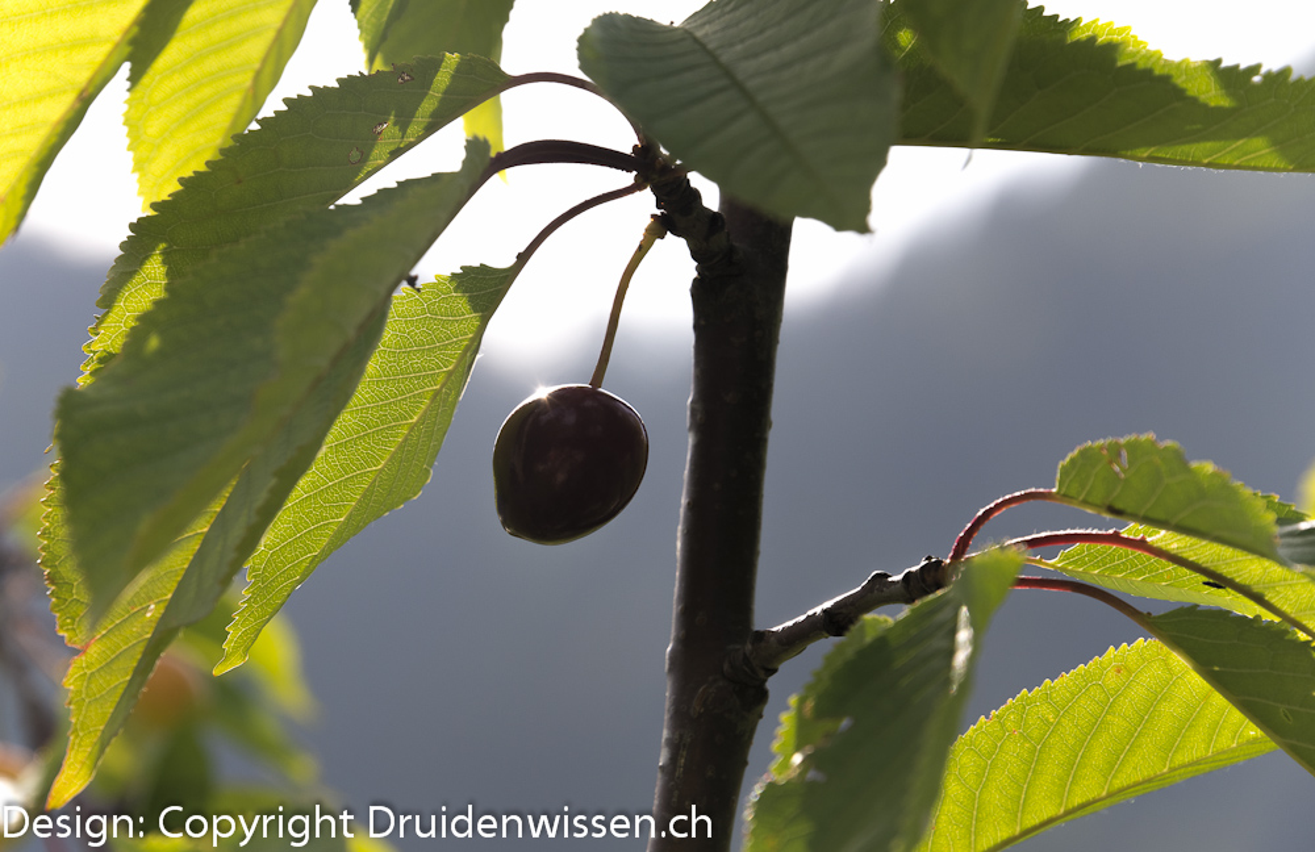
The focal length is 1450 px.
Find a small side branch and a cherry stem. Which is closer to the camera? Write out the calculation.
Small side branch: at (836, 617), depth ~ 19.1 cm
Cherry stem: at (621, 297), depth ~ 22.8 cm
Compare the depths: 19.1 < 22.8
Closer to the camera: small side branch
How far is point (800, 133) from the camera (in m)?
0.13
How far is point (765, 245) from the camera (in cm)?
20.7
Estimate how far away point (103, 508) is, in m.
0.12
